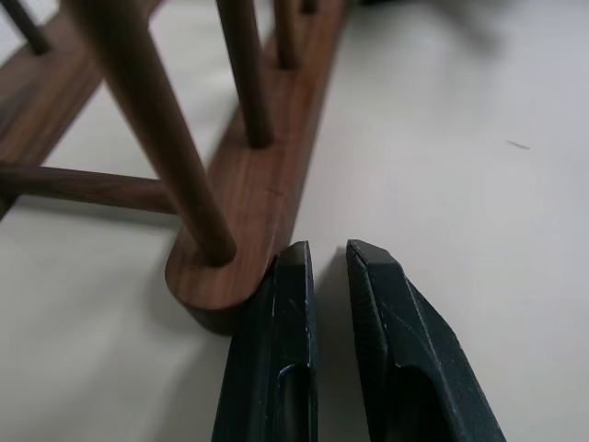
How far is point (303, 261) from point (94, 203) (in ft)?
0.24

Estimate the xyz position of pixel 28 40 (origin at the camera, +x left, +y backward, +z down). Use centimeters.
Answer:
(11.8, -15.8, -8.1)

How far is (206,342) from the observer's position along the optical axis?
0.09 meters

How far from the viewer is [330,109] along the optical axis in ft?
0.44

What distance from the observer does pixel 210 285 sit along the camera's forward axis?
0.08 m

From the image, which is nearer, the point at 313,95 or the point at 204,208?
the point at 204,208

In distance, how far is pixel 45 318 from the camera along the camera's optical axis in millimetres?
92

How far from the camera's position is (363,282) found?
76 millimetres

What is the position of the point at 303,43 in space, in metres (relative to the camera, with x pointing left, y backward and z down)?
(-0.003, -0.137, -0.068)

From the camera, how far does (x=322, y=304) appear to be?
0.309ft

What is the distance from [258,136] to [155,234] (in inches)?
1.65

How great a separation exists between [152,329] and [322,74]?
0.325 feet

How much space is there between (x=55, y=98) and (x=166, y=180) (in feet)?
0.38

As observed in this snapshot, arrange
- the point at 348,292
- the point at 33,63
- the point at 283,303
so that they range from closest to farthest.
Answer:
the point at 283,303
the point at 348,292
the point at 33,63

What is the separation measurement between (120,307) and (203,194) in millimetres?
47

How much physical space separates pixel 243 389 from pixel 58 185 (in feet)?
0.31

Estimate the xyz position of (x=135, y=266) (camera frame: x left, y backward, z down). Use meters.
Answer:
(0.045, -0.101, 0.012)

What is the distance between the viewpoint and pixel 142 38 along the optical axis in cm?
5.0

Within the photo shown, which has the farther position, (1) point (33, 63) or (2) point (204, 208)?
(1) point (33, 63)

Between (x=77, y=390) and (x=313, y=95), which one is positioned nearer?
(x=77, y=390)

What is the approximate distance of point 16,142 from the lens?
0.13 m

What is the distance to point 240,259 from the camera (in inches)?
3.36

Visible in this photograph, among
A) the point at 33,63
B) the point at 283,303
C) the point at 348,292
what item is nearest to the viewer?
the point at 283,303
